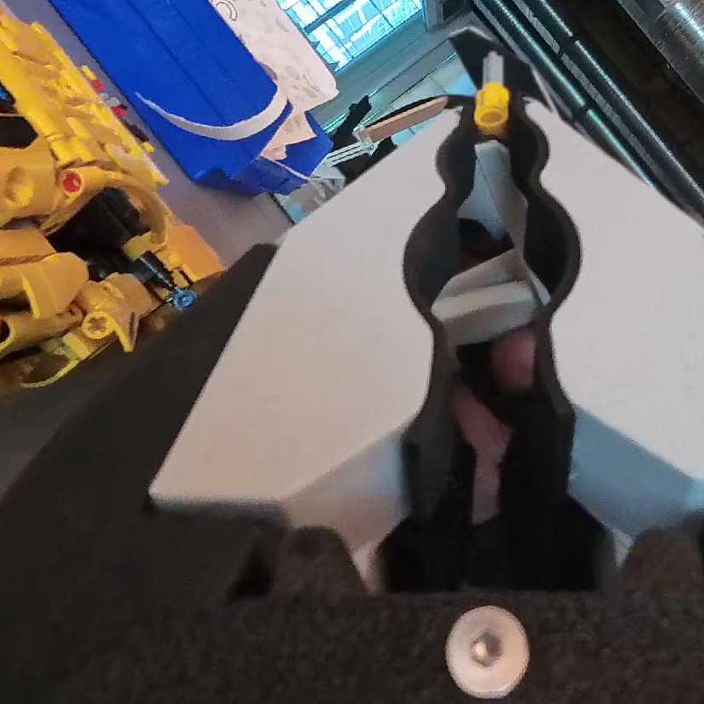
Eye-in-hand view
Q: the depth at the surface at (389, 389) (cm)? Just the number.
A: 7.8
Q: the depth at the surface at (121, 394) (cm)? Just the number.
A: 8.4
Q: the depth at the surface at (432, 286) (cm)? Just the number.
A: 10.6
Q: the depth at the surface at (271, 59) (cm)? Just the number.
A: 68.4
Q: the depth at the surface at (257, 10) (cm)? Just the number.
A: 68.6
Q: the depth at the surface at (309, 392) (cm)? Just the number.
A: 8.0
